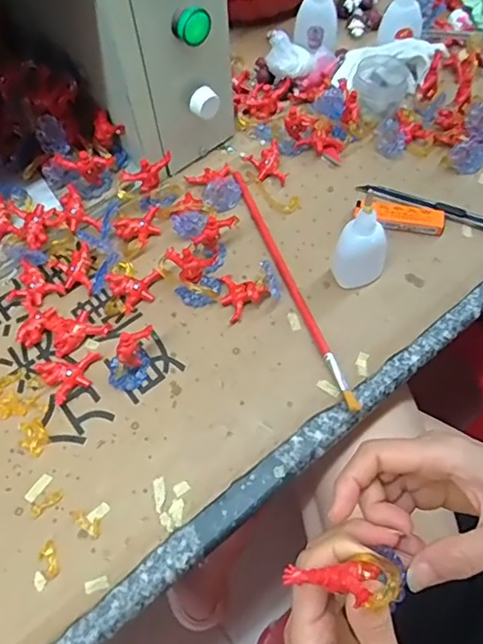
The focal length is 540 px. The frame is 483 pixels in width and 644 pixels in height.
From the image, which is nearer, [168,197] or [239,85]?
[168,197]

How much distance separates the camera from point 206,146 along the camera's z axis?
0.55 metres

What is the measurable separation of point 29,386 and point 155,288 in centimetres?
13.1

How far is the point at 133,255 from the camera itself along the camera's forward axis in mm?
503

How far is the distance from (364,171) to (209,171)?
0.15m

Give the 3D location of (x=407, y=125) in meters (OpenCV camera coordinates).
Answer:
(0.168, -0.199, 0.549)

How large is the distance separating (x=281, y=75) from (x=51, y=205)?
27.1cm

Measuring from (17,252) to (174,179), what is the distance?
167 millimetres

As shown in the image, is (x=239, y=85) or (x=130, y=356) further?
(x=239, y=85)

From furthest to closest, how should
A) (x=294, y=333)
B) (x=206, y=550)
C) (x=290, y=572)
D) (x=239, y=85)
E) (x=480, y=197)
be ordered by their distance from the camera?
1. (x=239, y=85)
2. (x=480, y=197)
3. (x=294, y=333)
4. (x=206, y=550)
5. (x=290, y=572)

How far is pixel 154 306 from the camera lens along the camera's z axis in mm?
471

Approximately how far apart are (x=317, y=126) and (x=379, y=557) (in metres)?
0.40

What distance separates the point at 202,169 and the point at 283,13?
0.770 ft

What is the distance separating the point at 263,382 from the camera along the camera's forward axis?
1.425ft

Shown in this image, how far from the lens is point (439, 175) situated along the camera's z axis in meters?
0.53

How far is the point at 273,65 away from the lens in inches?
22.38

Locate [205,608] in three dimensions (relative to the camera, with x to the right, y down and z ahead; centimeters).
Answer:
(-5.7, 45.8, 86.9)

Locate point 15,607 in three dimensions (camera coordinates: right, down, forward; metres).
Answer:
(-0.150, 0.190, 0.363)

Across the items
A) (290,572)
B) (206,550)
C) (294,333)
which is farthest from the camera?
(294,333)

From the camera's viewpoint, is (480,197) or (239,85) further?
(239,85)

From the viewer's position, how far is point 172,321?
1.525 feet

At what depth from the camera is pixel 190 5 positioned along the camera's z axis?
423 mm

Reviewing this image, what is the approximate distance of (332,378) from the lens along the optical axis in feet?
1.42
